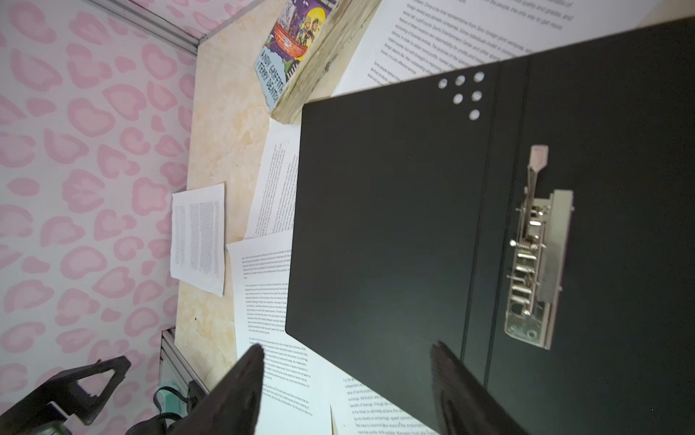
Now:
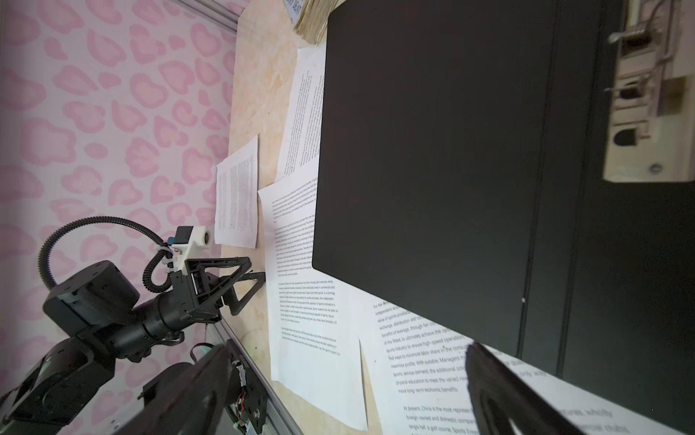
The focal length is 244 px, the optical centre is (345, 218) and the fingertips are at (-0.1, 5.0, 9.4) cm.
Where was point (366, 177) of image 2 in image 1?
[337, 268]
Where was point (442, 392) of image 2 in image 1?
out of view
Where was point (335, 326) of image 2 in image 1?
[307, 389]
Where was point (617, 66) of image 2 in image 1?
[514, 262]
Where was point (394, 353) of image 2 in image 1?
[360, 422]
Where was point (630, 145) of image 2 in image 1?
[519, 315]
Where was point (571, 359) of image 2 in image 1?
out of view
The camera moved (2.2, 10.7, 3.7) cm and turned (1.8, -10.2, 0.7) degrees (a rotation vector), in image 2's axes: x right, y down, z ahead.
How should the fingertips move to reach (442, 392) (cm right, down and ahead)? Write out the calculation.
Match in image 1: out of view, so can't triangulate
Estimated depth ≈ 18.9 cm
Right of the camera ≈ 7.6 cm
Down from the camera ≈ 12.6 cm
Offset = (right, down, depth) - fingertips = (7.6, 12.6, 18.9) - (-0.1, 5.0, 9.4) = (7.7, 7.6, 9.5) cm
Between the fingers? no
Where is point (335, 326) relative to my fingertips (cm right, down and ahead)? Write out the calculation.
Match in image 1: (307, 389)
Lens distortion: small, but non-square pixels can throw off triangulation
Estimated depth ≈ 28.8 cm
Right of the camera ≈ -1.2 cm
Down from the camera ≈ 12.0 cm
Offset = (right, down, depth) - fingertips = (-1.2, 12.0, 28.8) - (-0.1, 5.0, 9.4) = (-1.1, 7.0, 19.4) cm
Between the fingers? no
